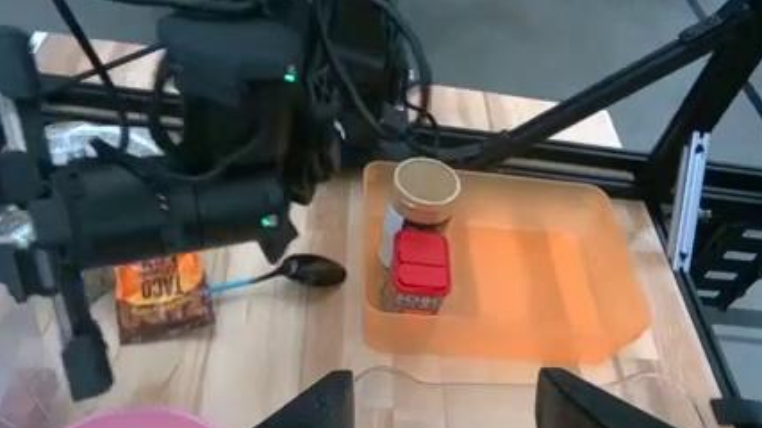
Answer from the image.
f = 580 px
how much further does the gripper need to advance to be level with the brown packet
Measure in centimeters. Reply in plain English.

36.8 cm in the pointing direction.

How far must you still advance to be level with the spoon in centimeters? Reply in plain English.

Still 41.4 cm.

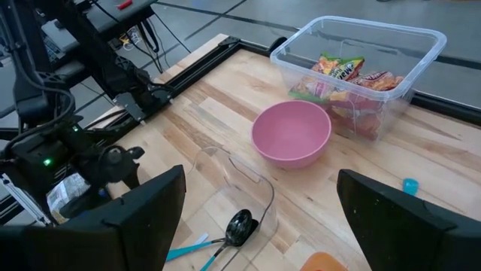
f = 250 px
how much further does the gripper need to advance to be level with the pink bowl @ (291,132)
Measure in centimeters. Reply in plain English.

39.7 cm in the pointing direction.

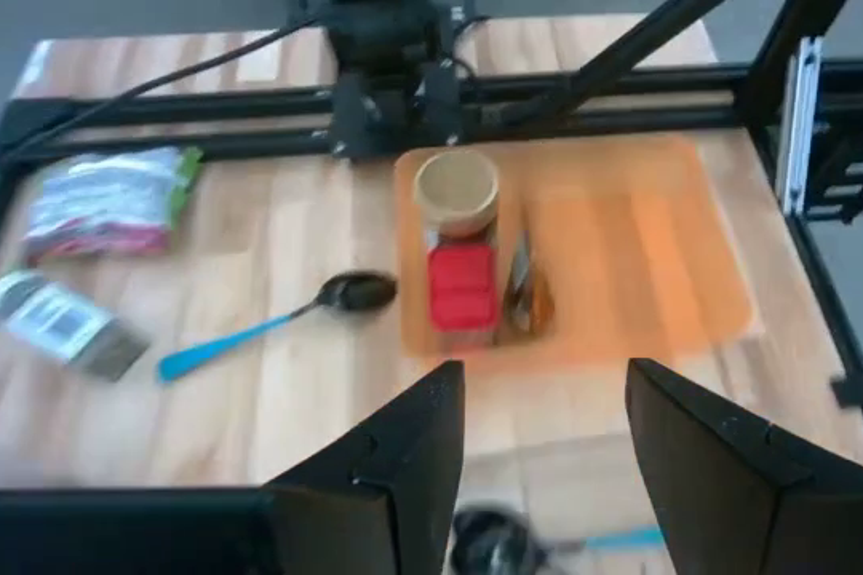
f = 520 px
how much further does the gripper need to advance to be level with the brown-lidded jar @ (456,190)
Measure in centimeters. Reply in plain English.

26.7 cm in the pointing direction.

